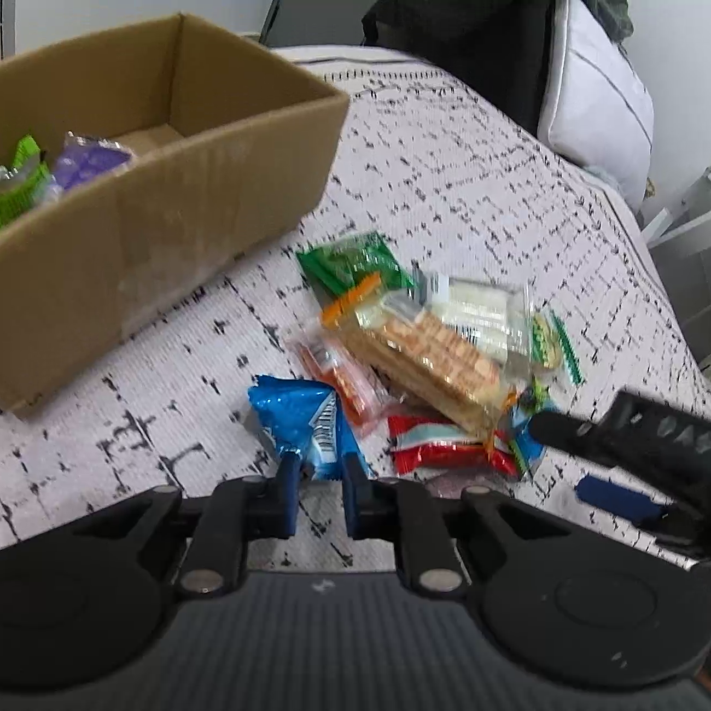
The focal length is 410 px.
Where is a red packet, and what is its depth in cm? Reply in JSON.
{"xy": [442, 449], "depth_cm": 18.6}
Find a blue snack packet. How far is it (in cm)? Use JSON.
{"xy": [297, 420], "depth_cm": 15.2}
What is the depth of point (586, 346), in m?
0.294
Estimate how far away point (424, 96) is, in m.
0.405
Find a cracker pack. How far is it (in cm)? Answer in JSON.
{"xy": [430, 360], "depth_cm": 18.2}
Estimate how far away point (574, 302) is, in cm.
32.0
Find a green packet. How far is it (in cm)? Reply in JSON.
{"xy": [353, 262], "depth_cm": 21.2}
